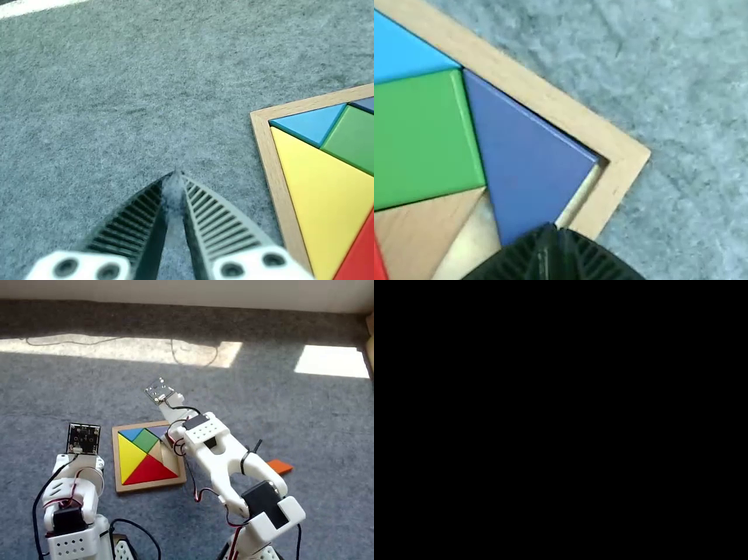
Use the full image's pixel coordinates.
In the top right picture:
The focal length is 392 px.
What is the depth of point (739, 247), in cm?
13.3
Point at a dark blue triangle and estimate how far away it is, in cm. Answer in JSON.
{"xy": [525, 163], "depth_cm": 11.9}
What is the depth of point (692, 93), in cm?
12.6
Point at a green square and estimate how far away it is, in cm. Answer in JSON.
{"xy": [407, 140], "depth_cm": 11.7}
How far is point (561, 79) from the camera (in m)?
0.12
